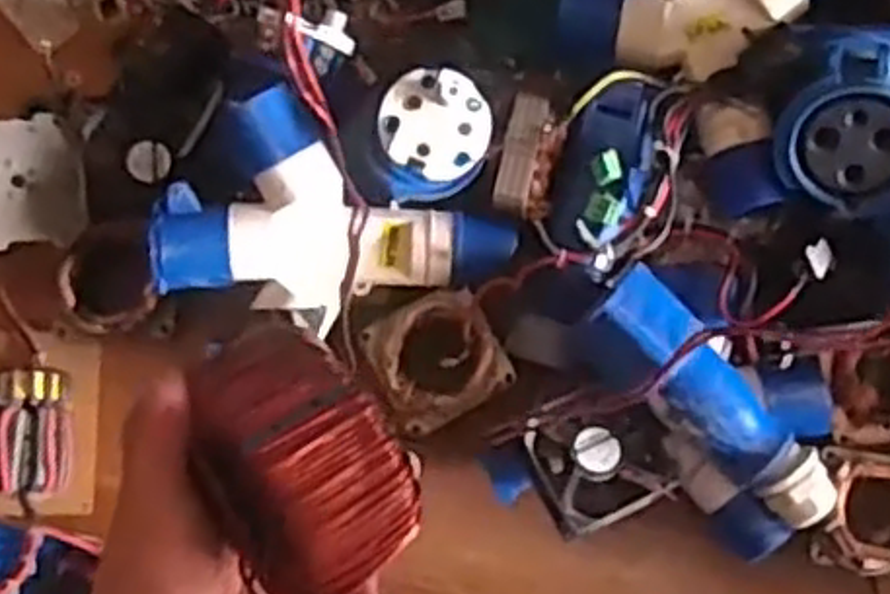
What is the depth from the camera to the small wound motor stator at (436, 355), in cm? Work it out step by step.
Opposite edges: (374, 389), (491, 327)
True size parallel to the image plane ≈ 8.6 cm
Apparent size = √((491 - 374)² + (389 - 327)²) = 132 px
Focal length ≈ 1140 px
Depth = focal length × true size / apparent size = 1140 × 8.6 / 132 = 74.3 cm
